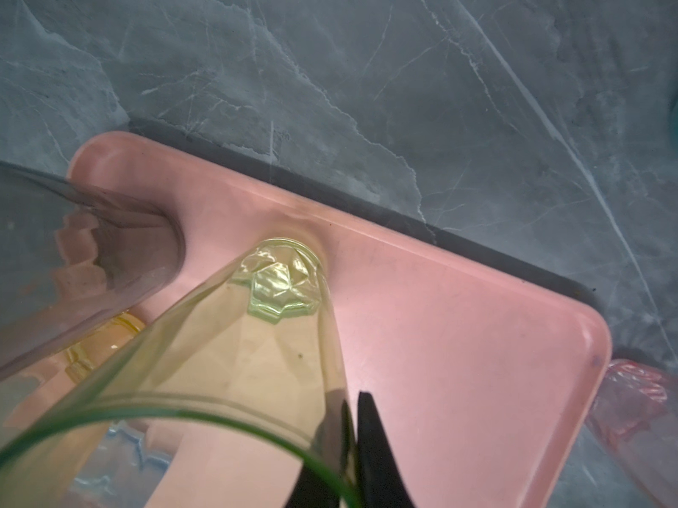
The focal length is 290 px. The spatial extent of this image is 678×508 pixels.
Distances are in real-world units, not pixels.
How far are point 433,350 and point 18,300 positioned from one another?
21.2 centimetres

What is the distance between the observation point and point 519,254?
20.4cm

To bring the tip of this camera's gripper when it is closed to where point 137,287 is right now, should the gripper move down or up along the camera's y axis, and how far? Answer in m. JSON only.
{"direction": "up", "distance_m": 0.033}

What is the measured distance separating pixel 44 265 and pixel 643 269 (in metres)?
0.338

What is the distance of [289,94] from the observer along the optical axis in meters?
0.188

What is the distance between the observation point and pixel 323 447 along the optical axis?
0.241ft

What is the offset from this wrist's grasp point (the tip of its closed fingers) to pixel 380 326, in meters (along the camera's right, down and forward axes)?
(0.029, 0.000, 0.110)

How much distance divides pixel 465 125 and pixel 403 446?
0.222 meters

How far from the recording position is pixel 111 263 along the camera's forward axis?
126 mm

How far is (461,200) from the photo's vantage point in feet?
0.650

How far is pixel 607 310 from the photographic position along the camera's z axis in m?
0.210

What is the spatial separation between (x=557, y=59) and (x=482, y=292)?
6.09 inches

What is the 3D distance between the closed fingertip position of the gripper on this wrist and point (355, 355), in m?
0.114

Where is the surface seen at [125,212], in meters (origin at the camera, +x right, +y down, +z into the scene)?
(-0.108, -0.020, 0.144)

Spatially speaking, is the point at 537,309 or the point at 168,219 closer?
the point at 168,219

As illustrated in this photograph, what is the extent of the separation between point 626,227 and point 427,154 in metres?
0.153

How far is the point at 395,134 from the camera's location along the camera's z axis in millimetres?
192

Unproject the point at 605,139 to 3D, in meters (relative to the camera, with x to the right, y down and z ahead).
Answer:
(0.185, -0.074, 0.194)

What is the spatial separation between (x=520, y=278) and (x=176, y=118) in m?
0.261

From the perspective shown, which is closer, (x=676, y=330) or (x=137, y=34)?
(x=137, y=34)

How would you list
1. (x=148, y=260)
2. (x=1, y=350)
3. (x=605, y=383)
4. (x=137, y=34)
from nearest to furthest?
(x=1, y=350)
(x=148, y=260)
(x=137, y=34)
(x=605, y=383)

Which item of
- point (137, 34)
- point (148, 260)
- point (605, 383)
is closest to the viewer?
point (148, 260)

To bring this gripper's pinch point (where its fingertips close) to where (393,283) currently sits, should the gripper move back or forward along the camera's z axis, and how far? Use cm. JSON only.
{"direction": "forward", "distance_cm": 10.5}

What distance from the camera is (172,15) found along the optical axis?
0.590 feet

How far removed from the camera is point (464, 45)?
0.607 ft

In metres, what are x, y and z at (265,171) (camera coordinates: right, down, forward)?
(-0.050, -0.053, 0.194)
